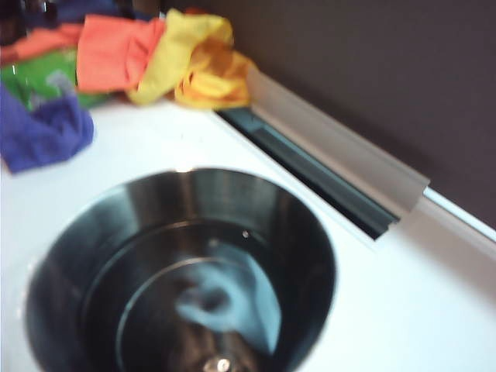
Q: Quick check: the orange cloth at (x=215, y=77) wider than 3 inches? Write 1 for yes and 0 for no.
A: 1
